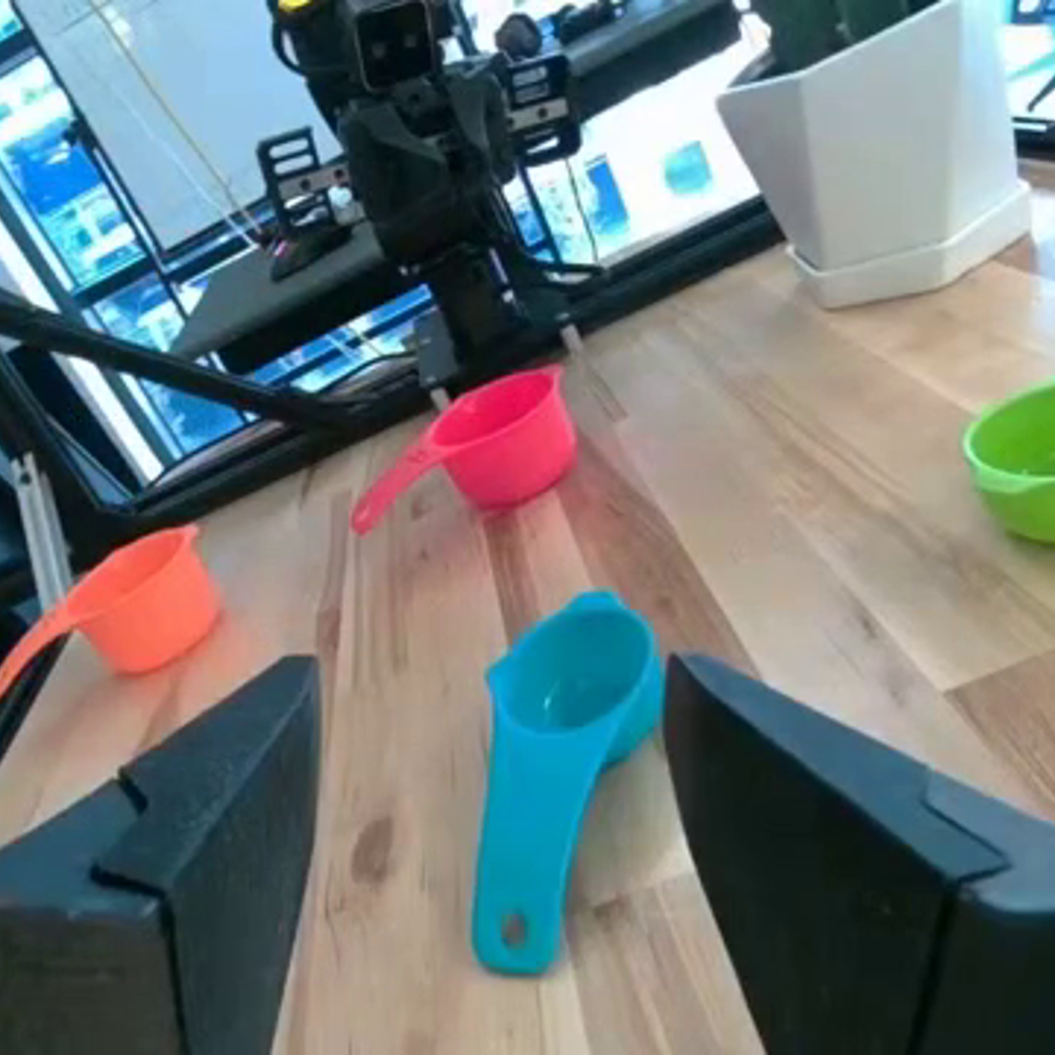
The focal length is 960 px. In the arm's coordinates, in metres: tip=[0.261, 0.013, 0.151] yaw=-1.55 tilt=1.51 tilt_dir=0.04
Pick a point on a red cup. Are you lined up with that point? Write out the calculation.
Red cup: at (502, 438)
Where the gripper would land if it went straight down: below the image
Gap right in the image ≈ -0.009 m
Gap up in the image ≈ 0.384 m
Image right, in the arm's axes = (cos(yaw), sin(yaw)) = (cos(-1.55), sin(-1.55)) = (0.021, -1.000)
Image up, in the arm's axes = (-sin(yaw), cos(yaw)) = (1.000, 0.021)
Move = gap right · image right + gap up · image up = -0.009 · (0.021, -1.000) + 0.384 · (1.000, 0.021) = (0.384, 0.017) m
New position = tip + move = (0.261, 0.013) + (0.384, 0.017) = (0.645, 0.030) m
Length of the move = √(0.384² + 0.017²) = 0.384 m
Lined up (within 0.02 m)? 0.384 ≥ 0.02, so no
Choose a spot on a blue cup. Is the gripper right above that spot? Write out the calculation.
Blue cup: at (575, 684)
Where the gripper would land if it went straight down: below the image
Gap right in the image ≈ -0.013 m
Gap up in the image ≈ 0.205 m
Image right, in the arm's axes = (cos(yaw), sin(yaw)) = (cos(-1.55), sin(-1.55)) = (0.021, -1.000)
Image up, in the arm's axes = (-sin(yaw), cos(yaw)) = (1.000, 0.021)
Move = gap right · image right + gap up · image up = -0.013 · (0.021, -1.000) + 0.205 · (1.000, 0.021) = (0.205, 0.017) m
New position = tip + move = (0.261, 0.013) + (0.205, 0.017) = (0.466, 0.030) m
Length of the move = √(0.205² + 0.017²) = 0.206 m
Lined up (within 0.02 m)? 0.206 ≥ 0.02, so no
